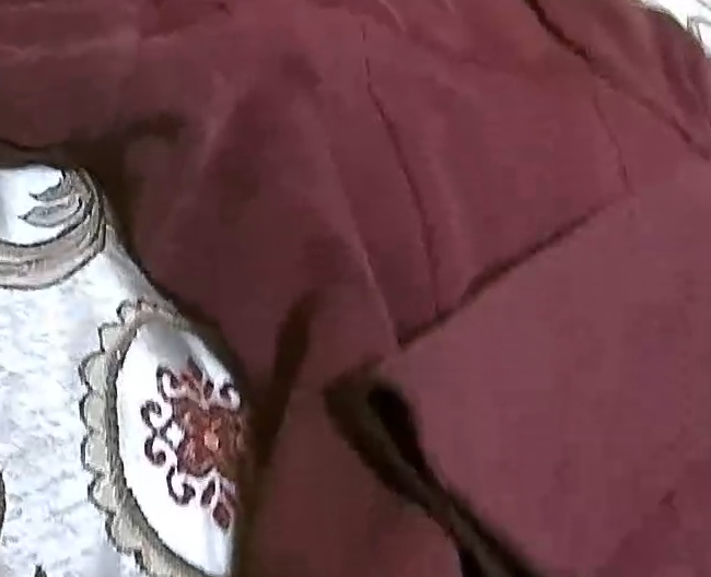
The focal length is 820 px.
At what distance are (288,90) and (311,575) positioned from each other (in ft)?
0.533

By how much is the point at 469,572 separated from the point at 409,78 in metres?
0.209

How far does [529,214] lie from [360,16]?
116 millimetres

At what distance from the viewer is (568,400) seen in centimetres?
24.4

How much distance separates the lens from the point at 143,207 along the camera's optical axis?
230mm

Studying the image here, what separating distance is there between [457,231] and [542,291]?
0.033 m

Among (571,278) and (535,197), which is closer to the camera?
(571,278)

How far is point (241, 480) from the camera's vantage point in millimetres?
194

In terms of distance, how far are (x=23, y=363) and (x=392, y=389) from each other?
89 millimetres

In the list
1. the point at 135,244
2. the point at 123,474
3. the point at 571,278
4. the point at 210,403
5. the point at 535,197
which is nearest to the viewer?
the point at 123,474

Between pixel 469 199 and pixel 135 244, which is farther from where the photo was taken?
pixel 469 199

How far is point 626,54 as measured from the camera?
436 millimetres

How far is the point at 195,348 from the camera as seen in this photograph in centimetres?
21.3

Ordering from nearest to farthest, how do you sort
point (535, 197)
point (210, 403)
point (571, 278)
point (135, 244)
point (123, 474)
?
1. point (123, 474)
2. point (210, 403)
3. point (135, 244)
4. point (571, 278)
5. point (535, 197)

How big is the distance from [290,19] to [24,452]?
209 mm

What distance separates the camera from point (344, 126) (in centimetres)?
27.6

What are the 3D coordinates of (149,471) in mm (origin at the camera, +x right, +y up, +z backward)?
(-47, -42, -182)

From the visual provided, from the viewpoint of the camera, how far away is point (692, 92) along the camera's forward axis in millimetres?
439

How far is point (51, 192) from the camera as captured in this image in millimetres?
228

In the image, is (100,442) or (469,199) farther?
(469,199)

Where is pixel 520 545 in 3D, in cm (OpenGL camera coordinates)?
(4.3, -6.3, -19.9)

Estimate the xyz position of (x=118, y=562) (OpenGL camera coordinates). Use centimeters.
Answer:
(-5.0, -5.8, -16.5)

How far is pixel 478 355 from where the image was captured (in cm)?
22.9
